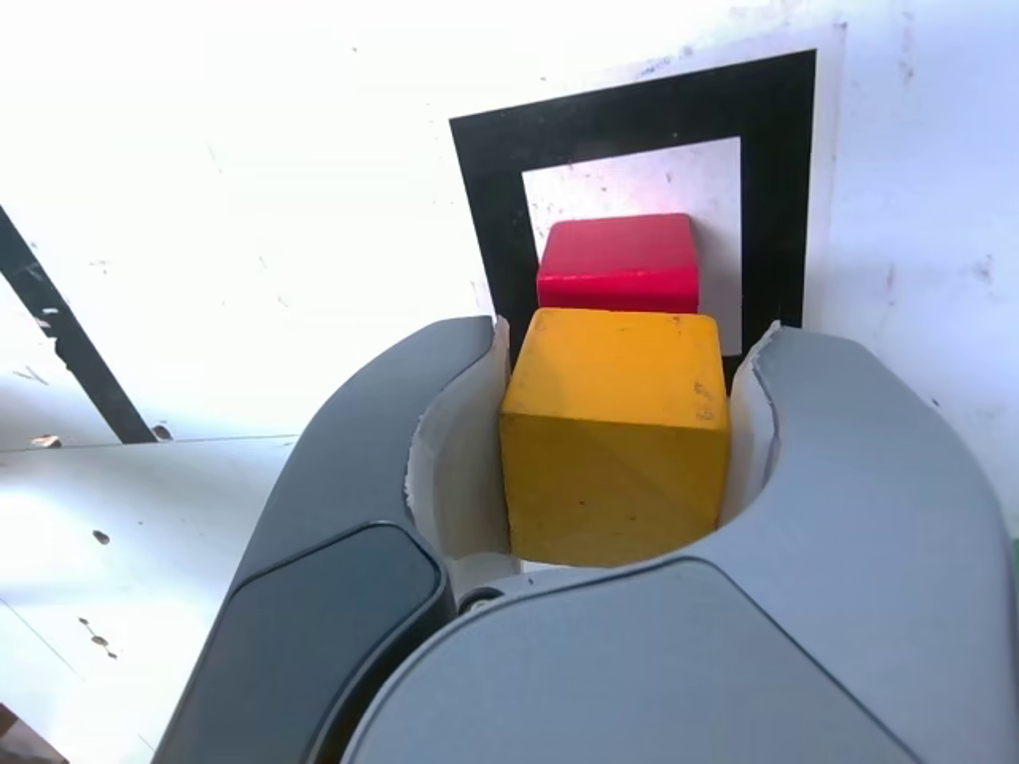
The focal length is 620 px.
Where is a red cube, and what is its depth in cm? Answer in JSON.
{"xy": [620, 263], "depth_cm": 16.1}
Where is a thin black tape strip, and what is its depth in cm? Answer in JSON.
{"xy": [62, 343], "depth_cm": 25.5}
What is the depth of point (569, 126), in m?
0.175
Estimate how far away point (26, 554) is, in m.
0.355
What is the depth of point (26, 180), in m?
0.214
